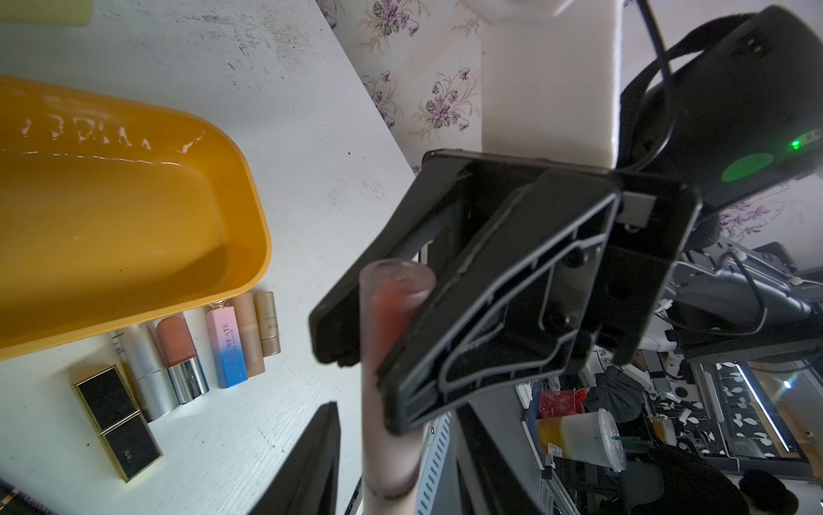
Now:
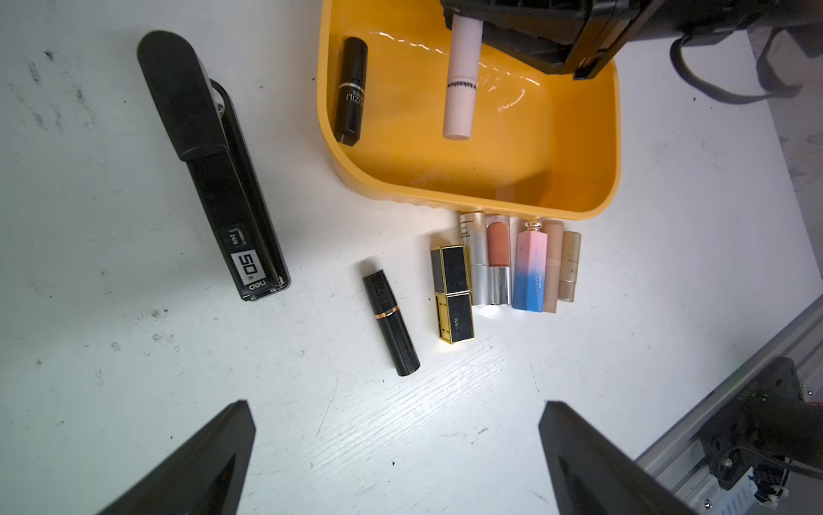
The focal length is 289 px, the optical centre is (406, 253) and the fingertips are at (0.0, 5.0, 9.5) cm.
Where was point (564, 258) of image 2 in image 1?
[260, 319]
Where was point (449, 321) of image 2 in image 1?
[116, 459]
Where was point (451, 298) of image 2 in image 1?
[110, 434]
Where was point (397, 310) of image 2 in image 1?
[16, 496]
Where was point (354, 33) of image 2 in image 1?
out of view
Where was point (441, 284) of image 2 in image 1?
[94, 423]
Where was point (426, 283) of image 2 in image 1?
[76, 427]
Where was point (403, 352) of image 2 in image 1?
out of view
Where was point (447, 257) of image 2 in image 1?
[90, 392]
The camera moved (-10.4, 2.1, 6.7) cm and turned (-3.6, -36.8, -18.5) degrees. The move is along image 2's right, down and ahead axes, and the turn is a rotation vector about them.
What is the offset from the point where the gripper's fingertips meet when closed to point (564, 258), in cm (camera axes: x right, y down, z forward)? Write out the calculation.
Match in image 1: (260, 319)
Lens distortion: small
Corrected for the turn = (260, 319) rotated by (3.6, 36.8, 18.5) degrees = (446, 278)
Disparity in x = 446 - 564 = -118 px
Pixels from centre = 446 - 406 = 40 px
Depth = (focal length * move right - pixels from centre * move ahead) / disparity = (289 * (-10.4) - 40 * 6.7) / (-118) = (-3005.6 - 268) / (-118) = -3273.6 / (-118) = 27.7 cm
Right of the camera = (x - centre x) * depth / focal length = (564 - 406) * 27.7 / 289 = 15.1 cm
Down from the camera = (y - centre y) * depth / focal length = (258 - 253) * 27.7 / 289 = 0.5 cm
From the fingertips = (right, down, depth) - fingertips = (15.1, 0.5, 27.7) - (0.0, 5.0, 9.5) = (15.1, -4.5, 18.2) cm
Between the fingers? no
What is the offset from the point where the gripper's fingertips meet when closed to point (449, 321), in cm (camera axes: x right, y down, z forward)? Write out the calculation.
Match in image 1: (116, 459)
Lens distortion: small
Corrected for the turn = (116, 459) rotated by (3.6, 36.8, 18.5) degrees = (337, 331)
Disparity in x = 337 - 449 = -112 px
Pixels from centre = 337 - 406 = -69 px
Depth = (focal length * move right - pixels from centre * move ahead) / disparity = (289 * (-10.4) - (-69) * 6.7) / (-112) = (-3005.6 - (-462.3)) / (-112) = -2543.3 / (-112) = 22.7 cm
Right of the camera: about 3.4 cm
Down from the camera: about 5.0 cm
From the fingertips = (right, down, depth) - fingertips = (3.4, 5.0, 22.7) - (0.0, 5.0, 9.5) = (3.4, 0.0, 13.2) cm
Between the fingers? no
